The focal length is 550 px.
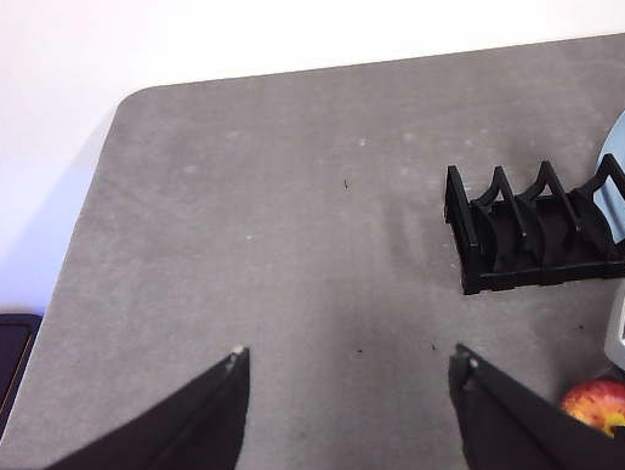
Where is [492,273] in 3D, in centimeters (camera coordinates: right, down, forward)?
(18.6, 4.0, 55.9)

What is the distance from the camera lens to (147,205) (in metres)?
0.731

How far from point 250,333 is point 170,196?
254mm

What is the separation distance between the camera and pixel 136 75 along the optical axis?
91.6 centimetres

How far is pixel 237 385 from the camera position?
0.117m

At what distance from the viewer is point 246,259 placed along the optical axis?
64.5 centimetres

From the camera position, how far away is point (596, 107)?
75.0cm

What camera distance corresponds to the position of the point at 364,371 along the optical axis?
20.78 inches

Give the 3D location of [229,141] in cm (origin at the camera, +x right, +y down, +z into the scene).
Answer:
(-11.7, -13.4, 80.5)

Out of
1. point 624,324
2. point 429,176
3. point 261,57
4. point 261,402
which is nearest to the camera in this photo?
point 624,324

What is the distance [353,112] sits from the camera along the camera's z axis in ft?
2.674

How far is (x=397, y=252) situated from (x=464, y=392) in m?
0.515

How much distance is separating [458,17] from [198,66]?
0.416 m

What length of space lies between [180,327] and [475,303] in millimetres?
311

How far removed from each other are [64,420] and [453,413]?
36.4 centimetres

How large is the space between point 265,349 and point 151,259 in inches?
7.73

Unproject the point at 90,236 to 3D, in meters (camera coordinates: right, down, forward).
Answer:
(-0.274, 0.002, 0.707)

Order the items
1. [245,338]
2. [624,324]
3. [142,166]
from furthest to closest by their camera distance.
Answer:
[142,166]
[245,338]
[624,324]

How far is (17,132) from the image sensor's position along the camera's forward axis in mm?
982

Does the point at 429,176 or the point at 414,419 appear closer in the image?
the point at 414,419

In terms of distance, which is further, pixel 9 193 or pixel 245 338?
pixel 9 193

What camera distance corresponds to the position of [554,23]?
86.9cm

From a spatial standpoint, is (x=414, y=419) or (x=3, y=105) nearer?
(x=414, y=419)
